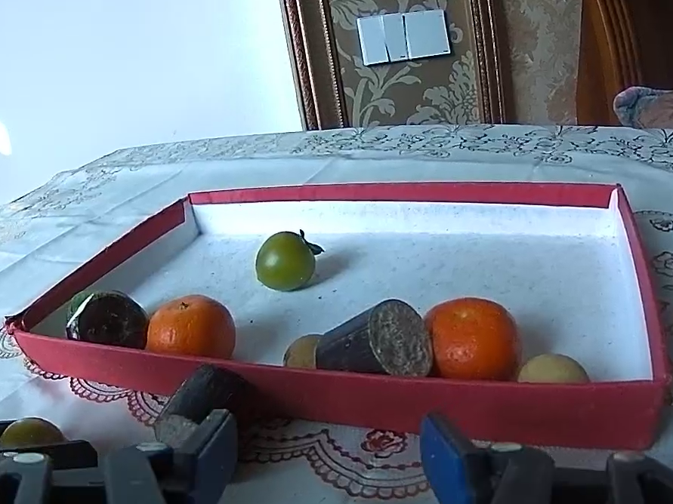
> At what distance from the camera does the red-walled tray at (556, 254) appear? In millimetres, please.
The depth is 315 millimetres.
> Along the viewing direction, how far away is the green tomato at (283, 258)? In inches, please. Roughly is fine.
I'd estimate 13 inches.
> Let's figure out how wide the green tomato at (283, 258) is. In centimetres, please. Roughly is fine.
Approximately 3 centimetres.
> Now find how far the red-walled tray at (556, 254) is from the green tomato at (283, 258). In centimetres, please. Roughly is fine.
About 16 centimetres apart.
